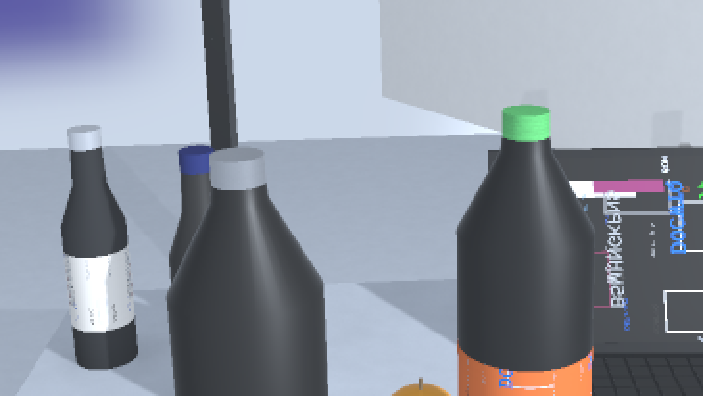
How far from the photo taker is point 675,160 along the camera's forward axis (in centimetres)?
99.2

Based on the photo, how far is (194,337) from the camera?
56.2 centimetres

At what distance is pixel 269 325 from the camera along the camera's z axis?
1.822 ft

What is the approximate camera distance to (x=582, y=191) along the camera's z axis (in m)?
0.996

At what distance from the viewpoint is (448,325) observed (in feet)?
3.529

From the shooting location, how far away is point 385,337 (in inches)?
41.58

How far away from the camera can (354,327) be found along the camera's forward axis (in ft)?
3.544
